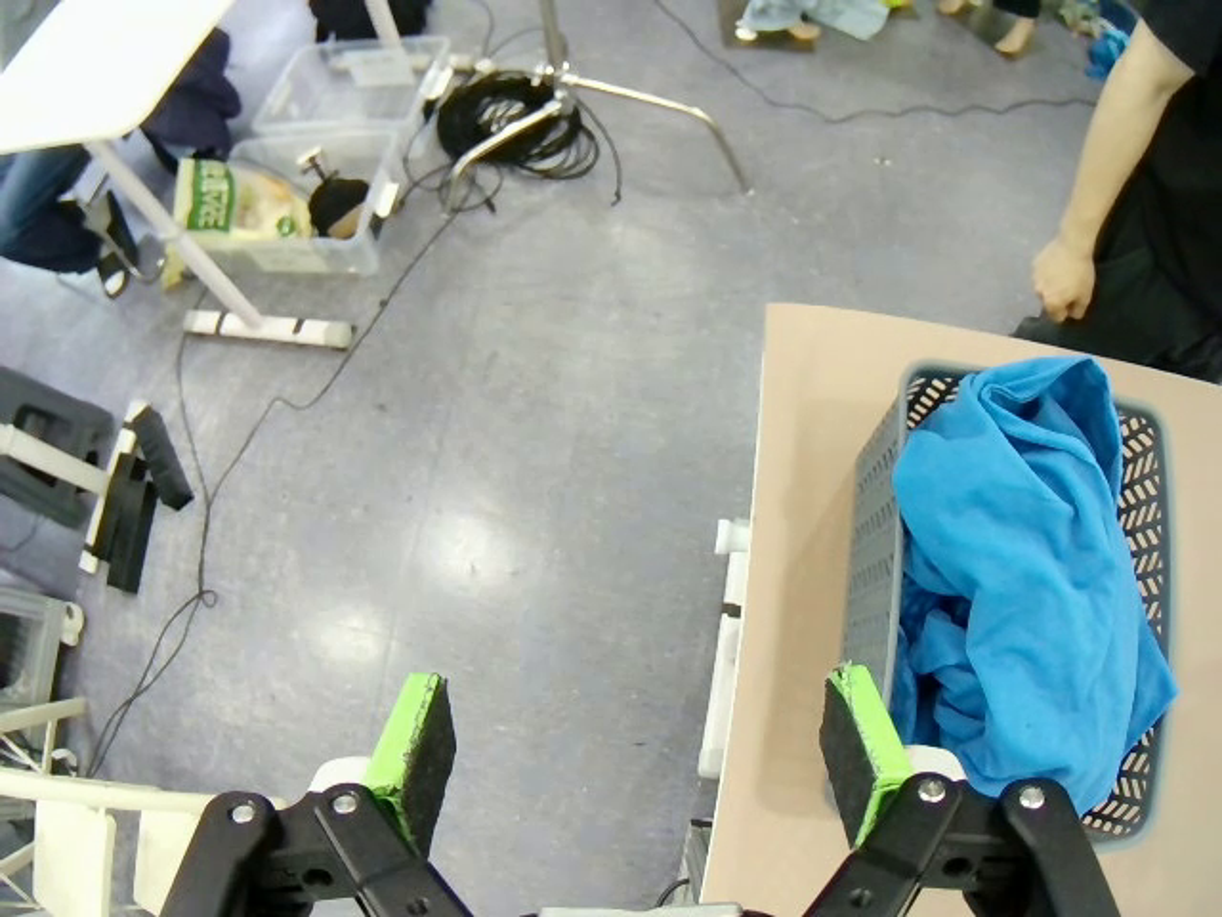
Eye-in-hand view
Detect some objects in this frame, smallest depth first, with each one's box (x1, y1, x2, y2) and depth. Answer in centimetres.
1. blue cloth: [892, 357, 1176, 814]; 31.8 cm
2. gray plastic basket: [842, 367, 1170, 841]; 39.8 cm
3. white table: [703, 304, 1222, 917]; 52.9 cm
4. metal tripod stand: [447, 0, 750, 212]; 145.5 cm
5. clear plastic bin: [193, 130, 407, 275]; 157.9 cm
6. coiled black cable: [437, 73, 601, 180]; 165.5 cm
7. blue cloth: [1085, 25, 1130, 82]; 171.3 cm
8. clear plastic bin: [252, 36, 451, 141]; 180.4 cm

